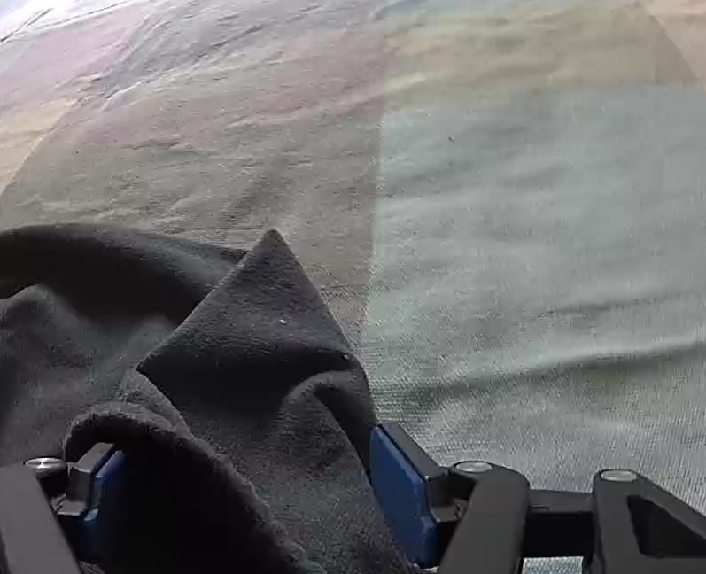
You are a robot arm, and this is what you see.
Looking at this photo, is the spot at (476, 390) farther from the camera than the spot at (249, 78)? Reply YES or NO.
NO.
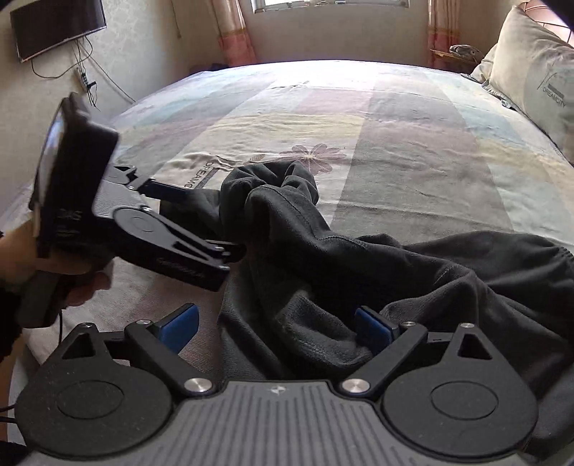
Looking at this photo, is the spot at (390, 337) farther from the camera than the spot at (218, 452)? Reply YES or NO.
YES.
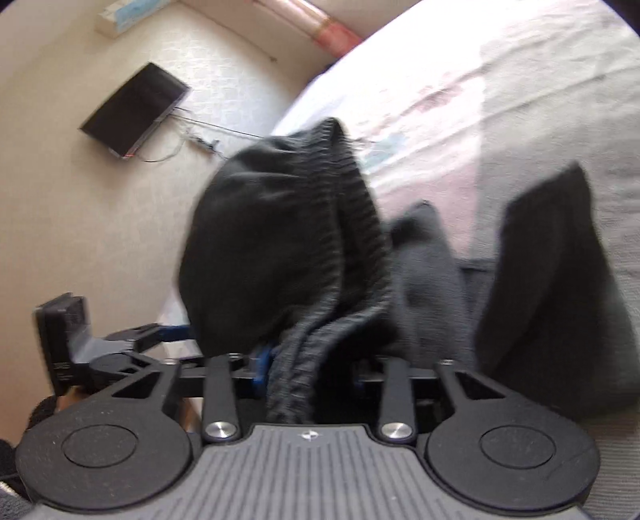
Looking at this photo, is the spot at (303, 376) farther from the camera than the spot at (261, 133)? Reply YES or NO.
NO.
